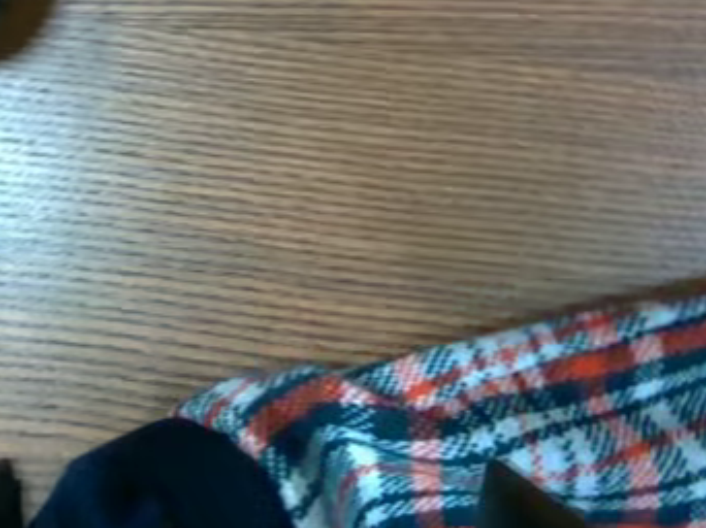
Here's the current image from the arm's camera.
Does the plaid @ 700,415 appear on the left or right relative to the tool tip?
[A] right
[B] left
[A] right
gripper pushed 2.1 inches where it points... still short of the plaid @ 700,415?
[A] Yes
[B] No
[B] No
